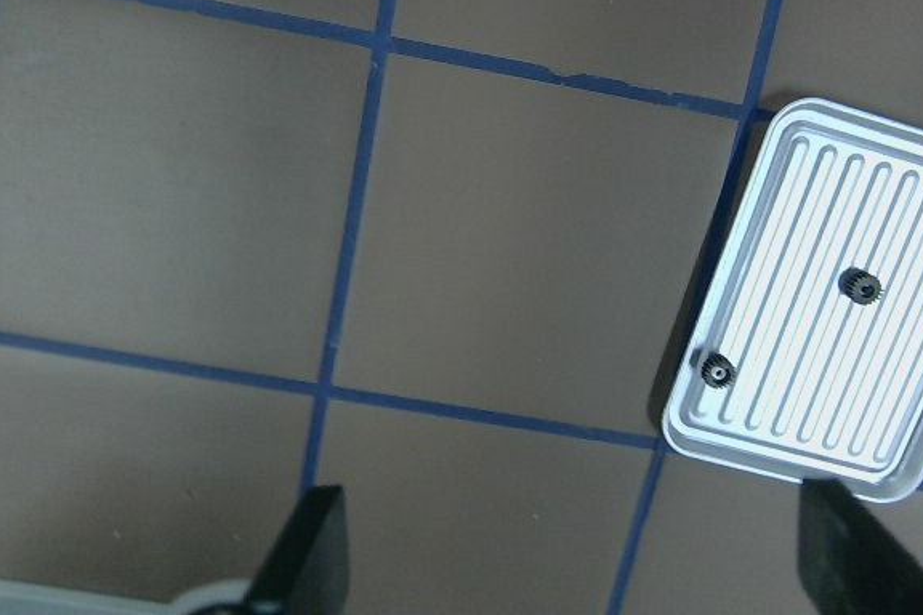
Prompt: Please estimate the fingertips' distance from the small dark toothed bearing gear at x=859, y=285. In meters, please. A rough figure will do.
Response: 0.41 m.

